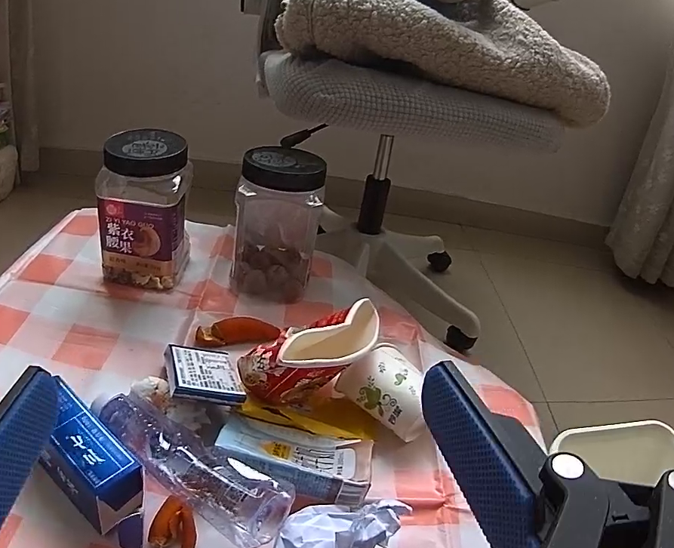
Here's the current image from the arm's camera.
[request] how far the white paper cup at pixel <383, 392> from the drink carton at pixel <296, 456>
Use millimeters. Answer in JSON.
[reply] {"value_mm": 97}
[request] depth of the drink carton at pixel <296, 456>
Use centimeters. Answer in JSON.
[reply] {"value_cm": 33.3}
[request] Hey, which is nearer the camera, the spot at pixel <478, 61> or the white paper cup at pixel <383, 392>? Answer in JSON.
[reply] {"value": "white paper cup at pixel <383, 392>"}
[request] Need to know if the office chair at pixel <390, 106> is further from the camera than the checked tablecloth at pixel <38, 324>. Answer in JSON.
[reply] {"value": true}
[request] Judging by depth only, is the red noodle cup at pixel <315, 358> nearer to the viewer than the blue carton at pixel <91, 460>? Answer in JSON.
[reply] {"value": false}
